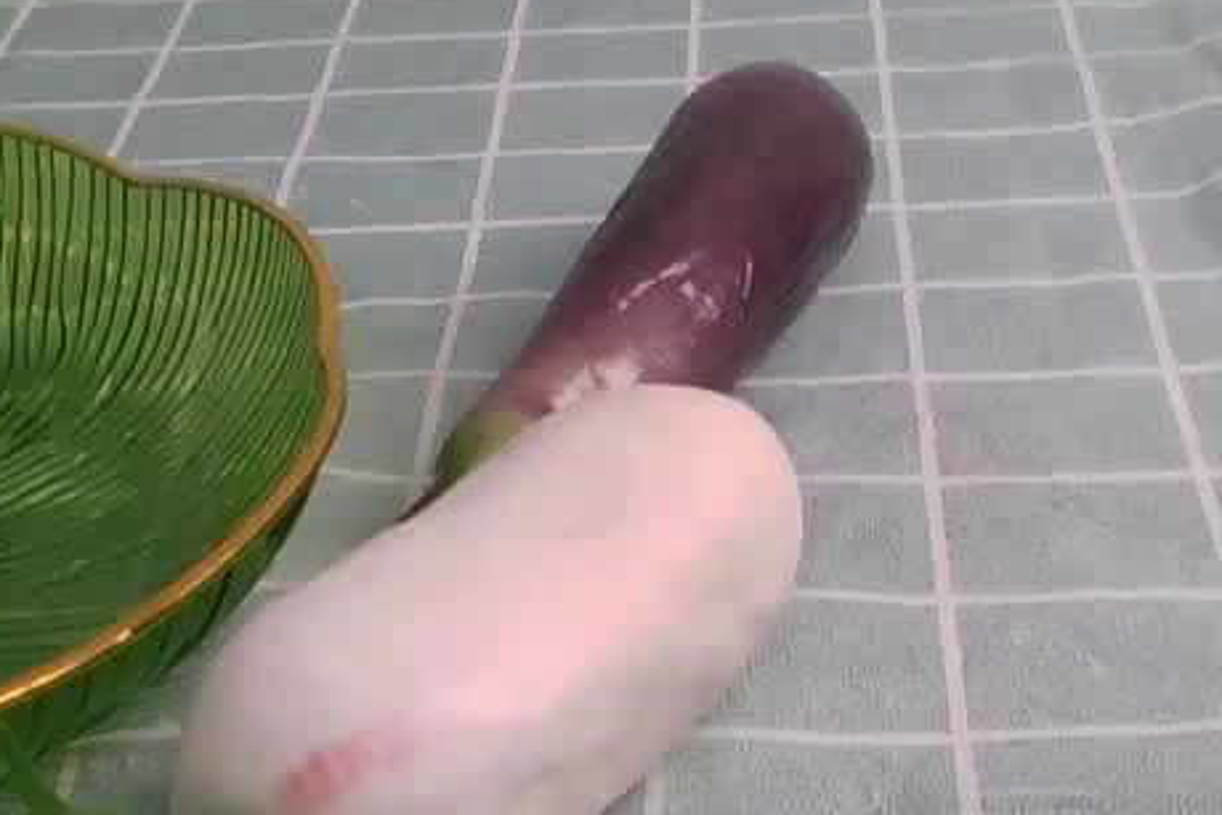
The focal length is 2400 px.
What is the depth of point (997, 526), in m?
0.43
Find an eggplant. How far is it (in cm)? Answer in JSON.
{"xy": [723, 237], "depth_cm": 46.2}
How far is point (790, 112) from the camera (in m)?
0.49
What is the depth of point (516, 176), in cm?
57.8
